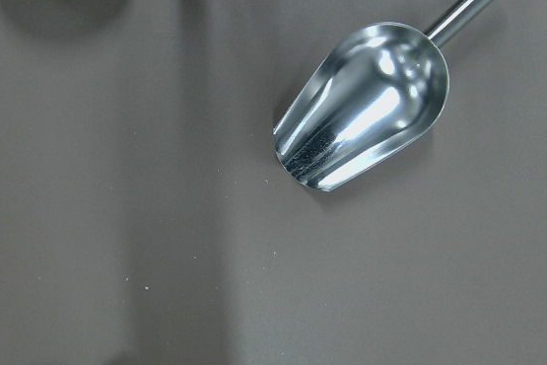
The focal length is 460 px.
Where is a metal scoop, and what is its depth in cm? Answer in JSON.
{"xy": [375, 96], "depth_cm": 37.4}
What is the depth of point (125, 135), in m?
0.41
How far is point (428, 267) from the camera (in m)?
0.39
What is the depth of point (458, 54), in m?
0.39
